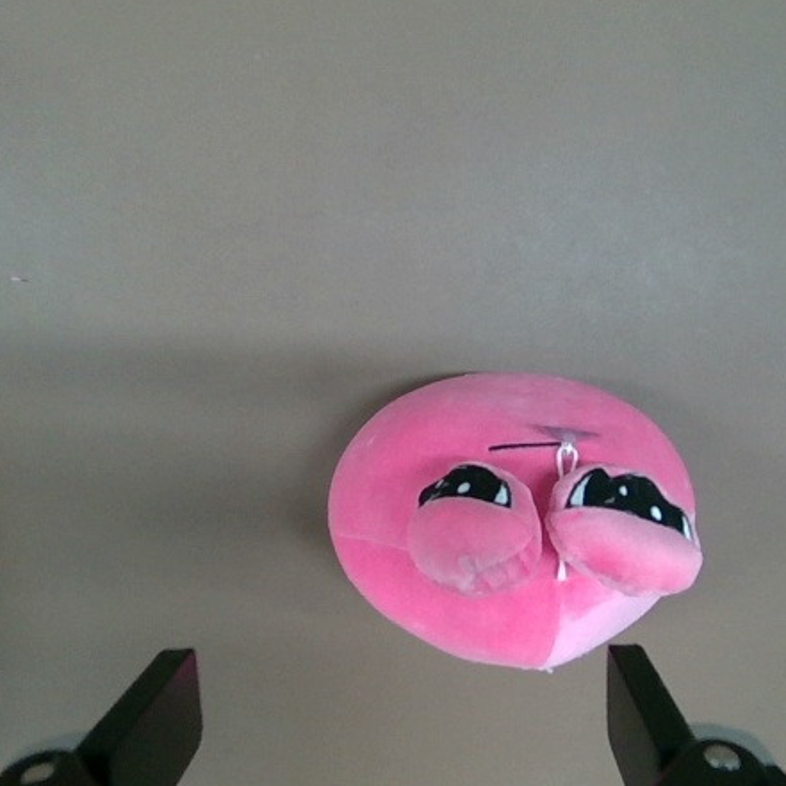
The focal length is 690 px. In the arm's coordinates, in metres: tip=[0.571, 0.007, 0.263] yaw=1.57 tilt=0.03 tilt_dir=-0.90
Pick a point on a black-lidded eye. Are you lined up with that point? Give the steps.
Black-lidded eye: pixel (471, 482)
Going straight down, the gripper lands at: (422, 543)
Gap right in the image ≈ 0.017 m
Gap up in the image ≈ 0.017 m
Image right, in the arm's axes = (cos(yaw), sin(yaw)) = (cos(1.57), sin(1.57)) = (0.001, 1.000)
Image up, in the arm's axes = (-sin(yaw), cos(yaw)) = (-1.000, 0.001)
Move = gap right × image right + gap up × image up = 0.017 × (0.001, 1.000) + 0.017 × (-1.000, 0.001) = (-0.017, 0.017) m
New position = tip + move = (0.571, 0.007) + (-0.017, 0.017) = (0.554, 0.024) m
Length of the move = √((-0.017)² + 0.017²) = 0.024 m
Lined up (within 0.02 m)? 0.024 ≥ 0.02, so no
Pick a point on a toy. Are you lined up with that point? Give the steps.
Toy: pixel (510, 514)
Going straight down, the gripper lands at: (422, 543)
Gap right in the image ≈ 0.031 m
Gap up in the image ≈ 0.010 m
Image right, in the arm's axes = (cos(yaw), sin(yaw)) = (cos(1.57), sin(1.57)) = (0.001, 1.000)
Image up, in the arm's axes = (-sin(yaw), cos(yaw)) = (-1.000, 0.001)
Move = gap right × image right + gap up × image up = 0.031 × (0.001, 1.000) + 0.010 × (-1.000, 0.001) = (-0.010, 0.031) m
New position = tip + move = (0.571, 0.007) + (-0.010, 0.031) = (0.561, 0.038) m
Length of the move = √((-0.010)² + 0.031²) = 0.033 m
Lined up (within 0.02 m)? 0.033 ≥ 0.02, so no
